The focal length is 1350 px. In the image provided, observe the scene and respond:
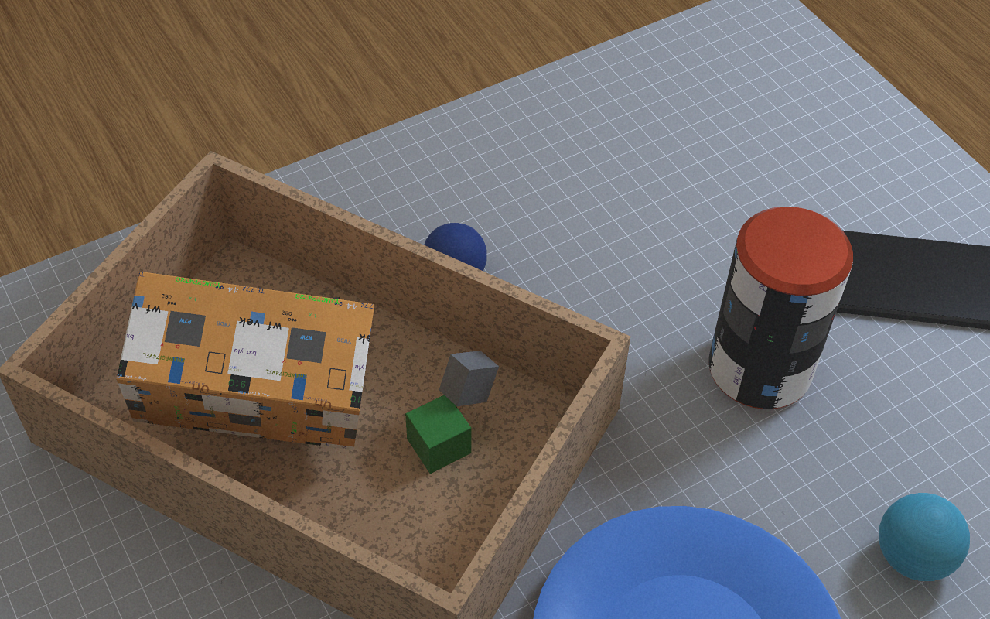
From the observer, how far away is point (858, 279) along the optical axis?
0.896m

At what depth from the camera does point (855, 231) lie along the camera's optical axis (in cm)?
92.2

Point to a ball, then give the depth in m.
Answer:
(924, 537), 0.736 m

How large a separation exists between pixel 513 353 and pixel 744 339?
0.144 metres

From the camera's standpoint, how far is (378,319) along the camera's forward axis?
2.872 feet

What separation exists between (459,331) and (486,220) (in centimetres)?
11.2

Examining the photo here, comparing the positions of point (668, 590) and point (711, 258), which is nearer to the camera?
point (668, 590)

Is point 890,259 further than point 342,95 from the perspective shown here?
No

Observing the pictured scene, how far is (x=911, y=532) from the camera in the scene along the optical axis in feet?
2.426

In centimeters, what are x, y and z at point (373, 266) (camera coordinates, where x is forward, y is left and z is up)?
(85.0, 7.6, 2.7)

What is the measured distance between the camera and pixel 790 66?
40.78 inches

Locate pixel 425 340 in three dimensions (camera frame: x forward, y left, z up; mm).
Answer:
(866, 45, -20)

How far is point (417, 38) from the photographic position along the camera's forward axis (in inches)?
79.65

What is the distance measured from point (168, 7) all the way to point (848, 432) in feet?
4.984

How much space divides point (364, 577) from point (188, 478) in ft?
0.368

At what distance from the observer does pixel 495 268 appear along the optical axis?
90.7cm

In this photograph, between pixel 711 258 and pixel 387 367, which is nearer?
pixel 387 367

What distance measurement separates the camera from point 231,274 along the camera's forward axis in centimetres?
89.7
